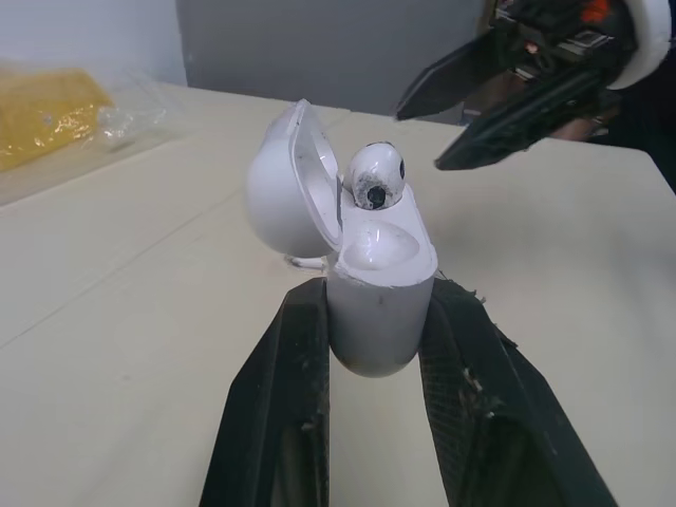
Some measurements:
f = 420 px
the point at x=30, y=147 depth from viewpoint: 404 mm
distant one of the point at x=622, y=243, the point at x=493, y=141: the point at x=622, y=243
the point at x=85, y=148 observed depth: 441 mm
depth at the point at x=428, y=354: 78 mm
